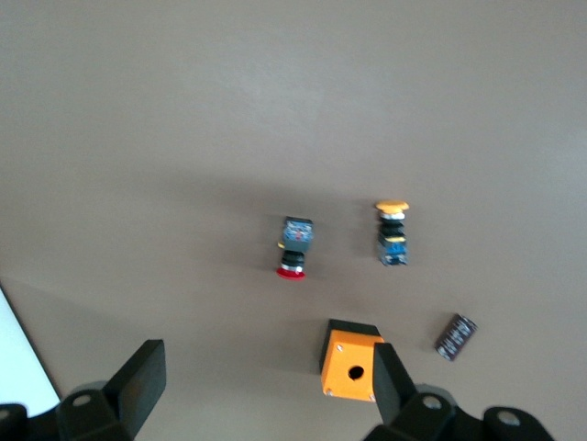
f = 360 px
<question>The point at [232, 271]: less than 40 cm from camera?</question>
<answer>no</answer>
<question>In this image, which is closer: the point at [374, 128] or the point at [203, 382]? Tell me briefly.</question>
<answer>It's the point at [374, 128].</answer>
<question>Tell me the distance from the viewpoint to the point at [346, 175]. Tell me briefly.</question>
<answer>45.8 cm.</answer>
